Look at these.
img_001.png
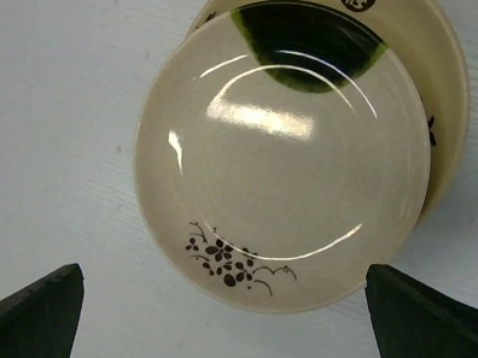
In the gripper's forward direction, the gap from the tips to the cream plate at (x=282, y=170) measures 10 cm.
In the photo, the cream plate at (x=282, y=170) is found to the right of the gripper.
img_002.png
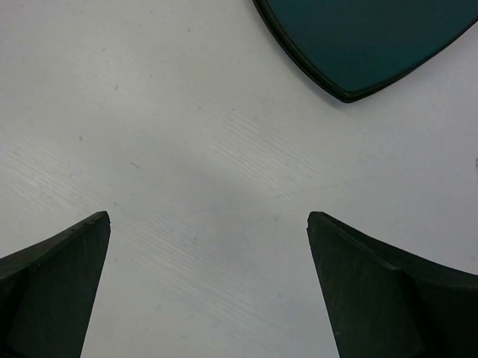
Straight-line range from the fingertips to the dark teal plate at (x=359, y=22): 26 cm.
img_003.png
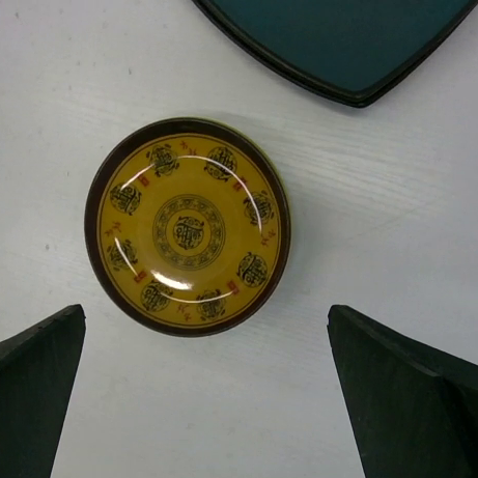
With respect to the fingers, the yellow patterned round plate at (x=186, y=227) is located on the left.
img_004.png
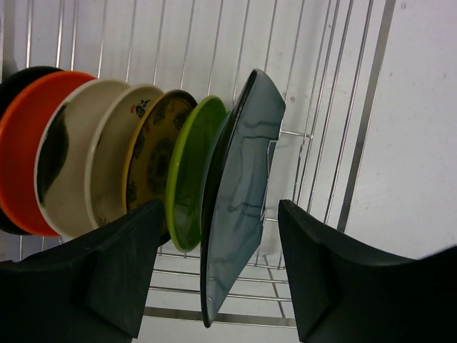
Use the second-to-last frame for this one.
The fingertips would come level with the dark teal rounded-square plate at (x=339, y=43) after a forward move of 18 cm.
